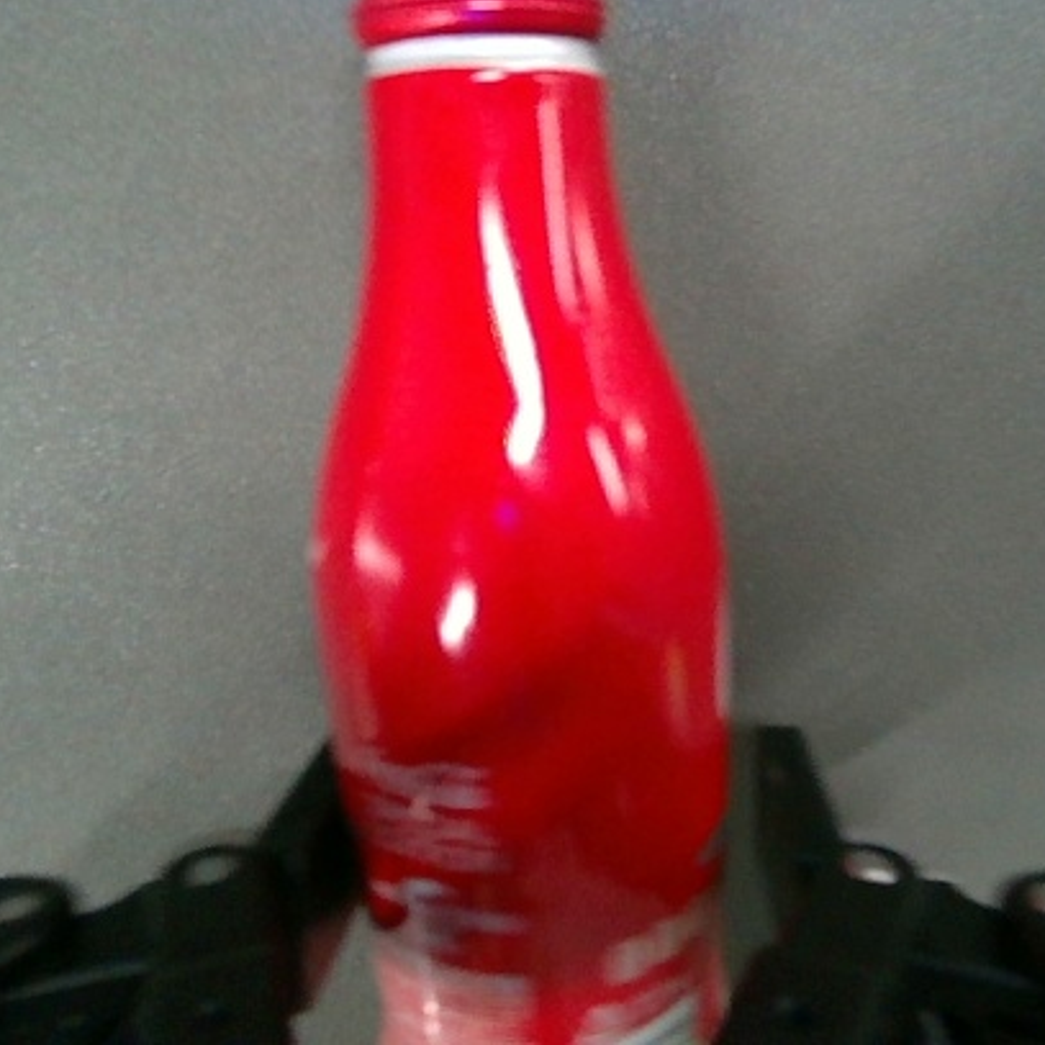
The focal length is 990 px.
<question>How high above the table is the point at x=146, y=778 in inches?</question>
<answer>around 0 inches</answer>
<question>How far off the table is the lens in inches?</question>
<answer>around 6 inches</answer>
